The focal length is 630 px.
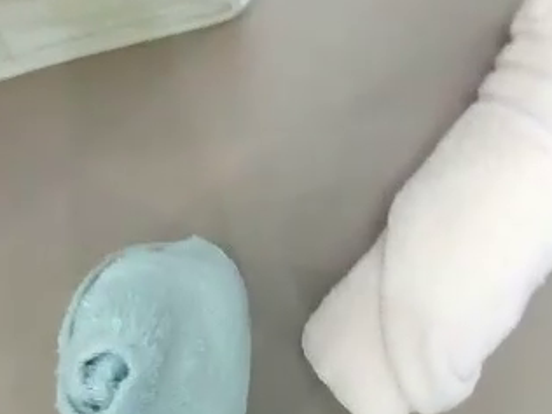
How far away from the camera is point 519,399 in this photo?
34.6 cm

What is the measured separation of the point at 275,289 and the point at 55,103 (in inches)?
6.20

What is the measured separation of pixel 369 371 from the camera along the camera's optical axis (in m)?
0.267

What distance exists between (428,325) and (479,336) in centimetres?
2.4

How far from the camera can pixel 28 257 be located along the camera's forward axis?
13.12 inches

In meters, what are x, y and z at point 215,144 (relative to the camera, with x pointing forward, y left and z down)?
(0.334, 0.031, -0.034)

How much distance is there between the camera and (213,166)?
0.334 metres

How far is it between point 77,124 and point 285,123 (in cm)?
11.2

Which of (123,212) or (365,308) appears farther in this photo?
(123,212)

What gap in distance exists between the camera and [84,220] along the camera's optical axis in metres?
0.334

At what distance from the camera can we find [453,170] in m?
0.275

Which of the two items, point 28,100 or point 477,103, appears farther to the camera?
point 28,100

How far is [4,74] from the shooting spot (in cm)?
32.3

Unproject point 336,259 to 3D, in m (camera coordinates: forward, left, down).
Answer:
(0.339, -0.033, 0.028)

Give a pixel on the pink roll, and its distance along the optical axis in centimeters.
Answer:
(500, 297), 25.8 centimeters

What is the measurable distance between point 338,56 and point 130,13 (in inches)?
4.52

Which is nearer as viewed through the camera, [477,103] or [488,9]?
[477,103]

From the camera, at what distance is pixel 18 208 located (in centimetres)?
33.2
